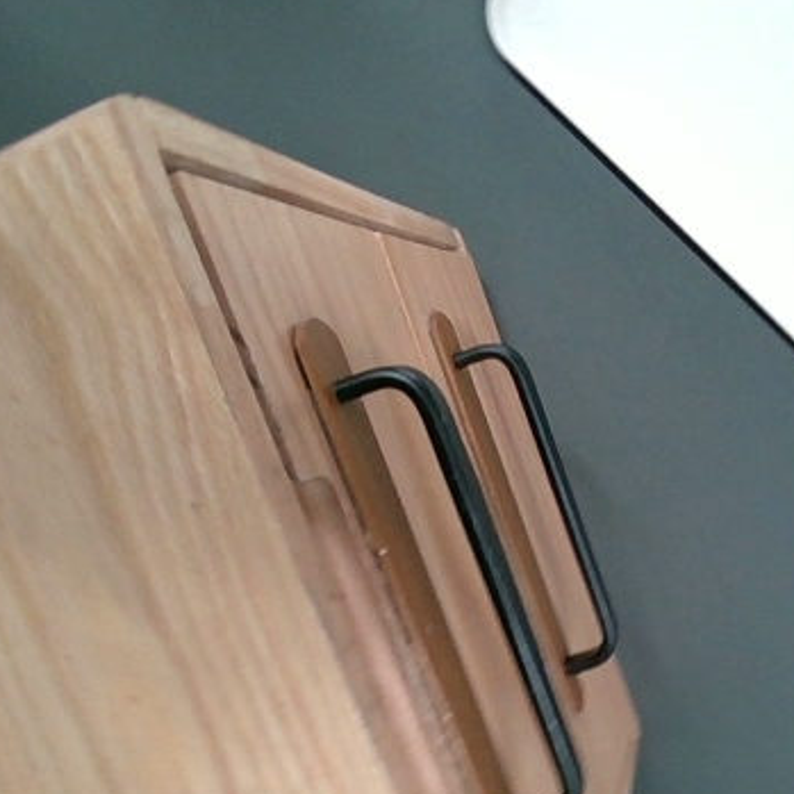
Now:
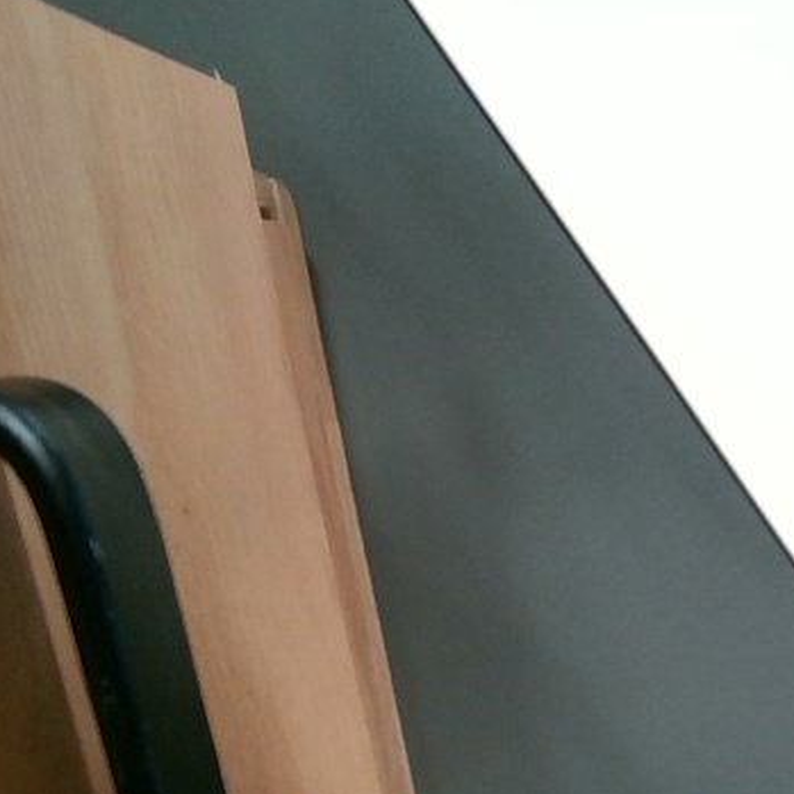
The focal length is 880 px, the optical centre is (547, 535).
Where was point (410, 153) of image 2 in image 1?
[548, 188]
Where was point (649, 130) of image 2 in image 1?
[715, 145]
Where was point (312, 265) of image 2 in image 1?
[485, 278]
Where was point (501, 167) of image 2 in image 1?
[615, 186]
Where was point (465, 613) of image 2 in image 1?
[631, 506]
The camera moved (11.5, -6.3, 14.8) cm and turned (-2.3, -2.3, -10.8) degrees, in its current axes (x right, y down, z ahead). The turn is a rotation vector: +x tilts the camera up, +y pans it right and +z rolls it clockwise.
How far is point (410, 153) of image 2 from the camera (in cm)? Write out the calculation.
Match in image 1: (548, 188)
Lens distortion: small
With the camera's turn undone = (548, 188) rotated by (2.3, 2.3, 10.8) degrees = (653, 156)
Parallax in x = 653 - 410 = 243 px
Pixels from centre = 653 - 547 = 106 px
Depth = (focal length · move right - pixels from centre · move ahead) / parallax = (880 · 11.5 - 106 · 14.8) / 243 = (10120 - 1568.8) / 243 = 8551.2 / 243 = 35.2 cm
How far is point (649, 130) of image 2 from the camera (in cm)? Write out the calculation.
Match in image 1: (715, 145)
Lens distortion: small
With the camera's turn undone = (715, 145) rotated by (2.3, 2.3, 10.8) degrees = (831, 141)
Parallax in x = 831 - 649 = 182 px
Pixels from centre = 831 - 547 = 284 px
Depth = (focal length · move right - pixels from centre · move ahead) / parallax = (880 · 11.5 - 284 · 14.8) / 182 = (10120 - 4203.2) / 182 = 5916.8 / 182 = 32.5 cm
